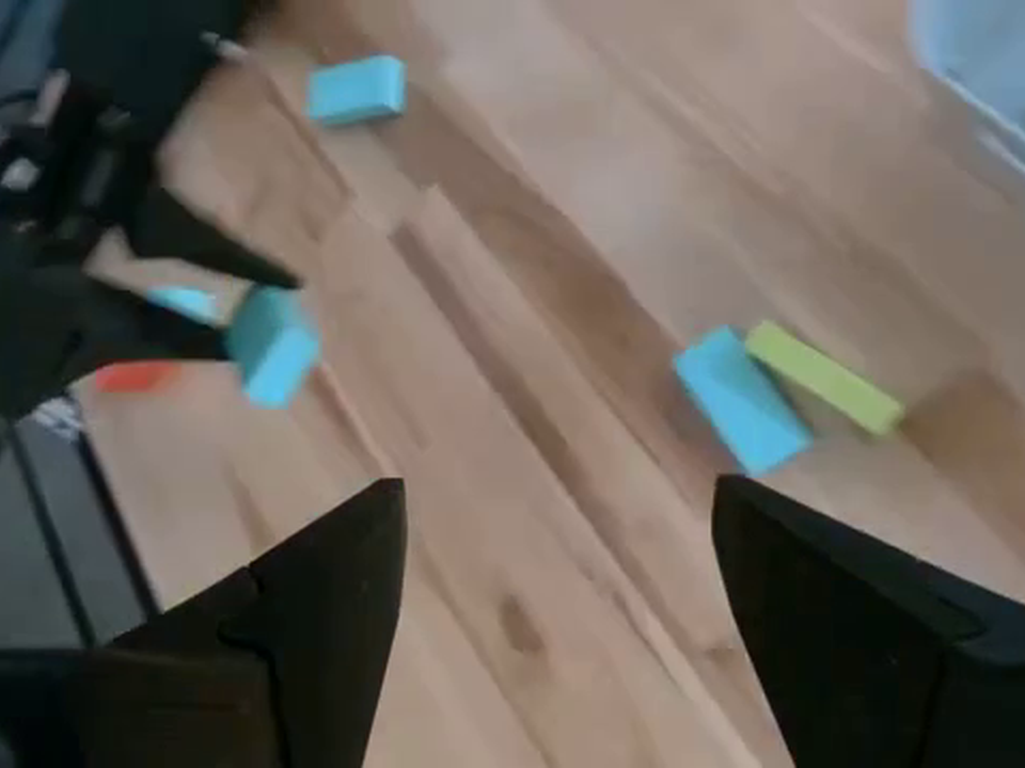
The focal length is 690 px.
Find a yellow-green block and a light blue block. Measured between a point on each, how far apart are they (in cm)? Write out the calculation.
Yellow-green block: pixel (776, 348), depth ≈ 27.1 cm
Light blue block: pixel (357, 86), depth ≈ 41.7 cm
Difference in the image plane ≈ 25.7 cm
Depth difference = 41.7 - 27.1 = 14.6 cm
Straight-line distance = √(difference in the image plane² + depth difference²) = √(25.7² + 14.6²) = 29.6 cm
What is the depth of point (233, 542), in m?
0.461
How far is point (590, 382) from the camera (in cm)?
34.1
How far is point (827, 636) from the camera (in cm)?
7.5
